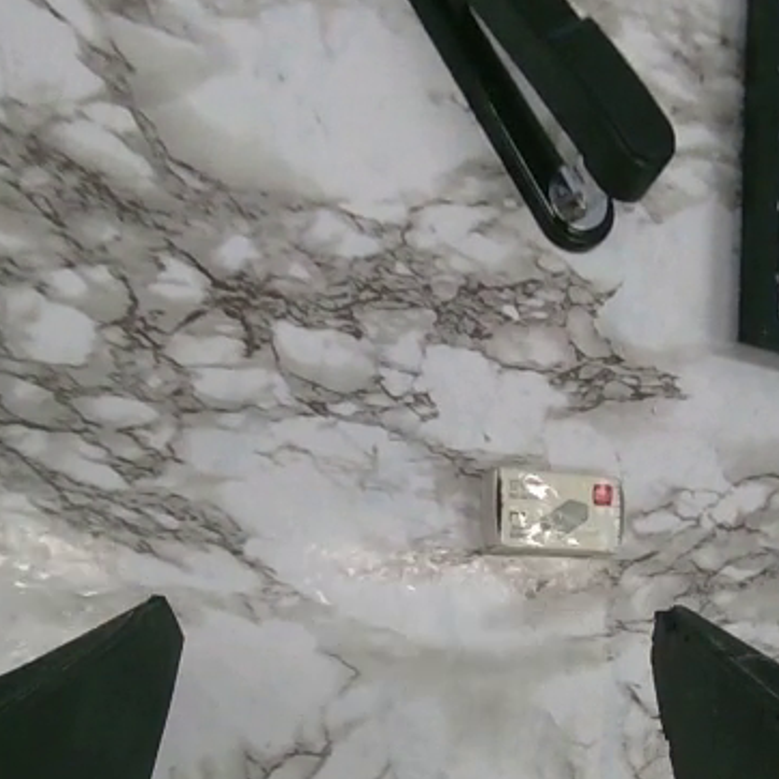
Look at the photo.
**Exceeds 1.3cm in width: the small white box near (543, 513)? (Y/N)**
Y

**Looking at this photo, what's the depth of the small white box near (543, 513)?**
33cm

